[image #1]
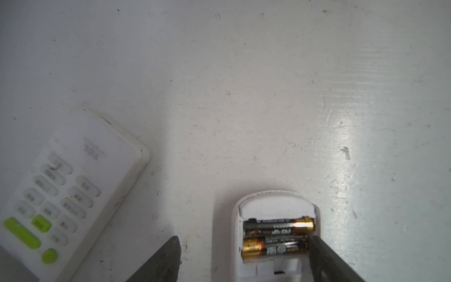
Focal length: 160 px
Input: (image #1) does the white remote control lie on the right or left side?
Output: Left
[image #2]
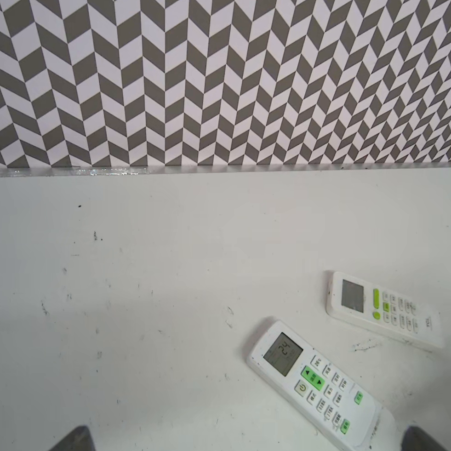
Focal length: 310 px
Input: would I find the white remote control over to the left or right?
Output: Right
